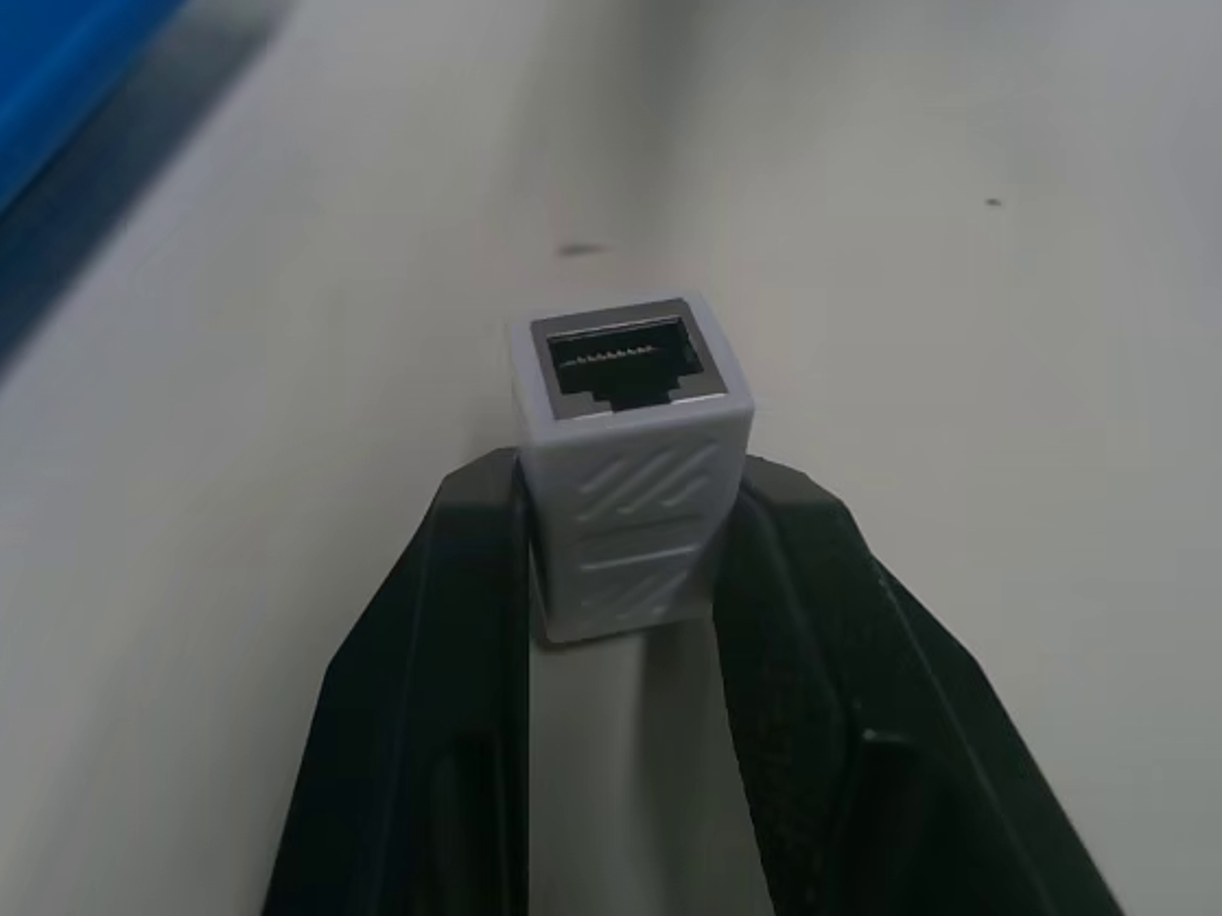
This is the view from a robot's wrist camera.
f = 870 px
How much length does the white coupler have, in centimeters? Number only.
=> 3.5
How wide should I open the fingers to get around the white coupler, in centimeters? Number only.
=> 2.0
